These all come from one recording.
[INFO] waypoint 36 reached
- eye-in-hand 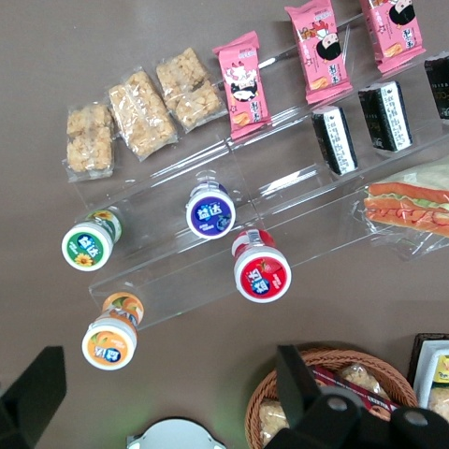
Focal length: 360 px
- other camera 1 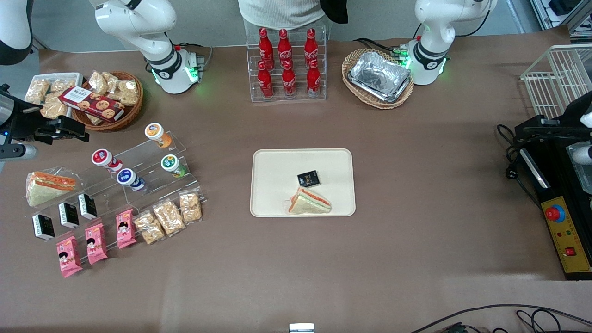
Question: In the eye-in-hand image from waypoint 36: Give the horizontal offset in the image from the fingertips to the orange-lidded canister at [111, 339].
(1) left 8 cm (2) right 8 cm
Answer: (1) left 8 cm

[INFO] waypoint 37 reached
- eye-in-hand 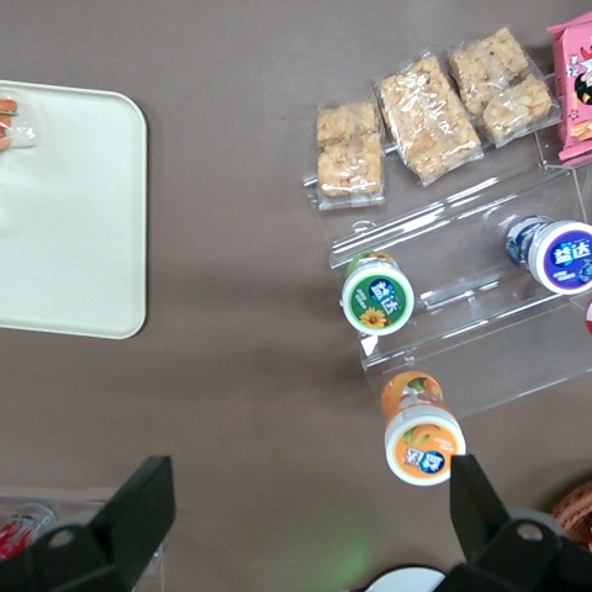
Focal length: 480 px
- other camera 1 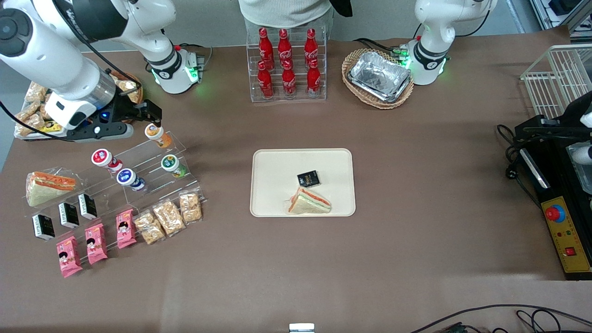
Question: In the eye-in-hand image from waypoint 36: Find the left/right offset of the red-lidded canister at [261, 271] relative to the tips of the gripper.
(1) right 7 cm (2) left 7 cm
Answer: (1) right 7 cm

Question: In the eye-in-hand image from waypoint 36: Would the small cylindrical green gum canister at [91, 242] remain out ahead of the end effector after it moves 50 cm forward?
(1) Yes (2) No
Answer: (2) No

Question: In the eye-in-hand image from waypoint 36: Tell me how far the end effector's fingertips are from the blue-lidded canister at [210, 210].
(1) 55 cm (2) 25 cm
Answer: (2) 25 cm

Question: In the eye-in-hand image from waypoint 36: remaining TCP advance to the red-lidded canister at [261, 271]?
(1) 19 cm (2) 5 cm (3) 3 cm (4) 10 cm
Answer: (1) 19 cm

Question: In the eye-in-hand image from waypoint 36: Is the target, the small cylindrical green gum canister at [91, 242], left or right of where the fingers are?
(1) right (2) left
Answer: (2) left

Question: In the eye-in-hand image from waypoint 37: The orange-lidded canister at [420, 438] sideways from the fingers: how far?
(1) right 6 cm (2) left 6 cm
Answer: (1) right 6 cm

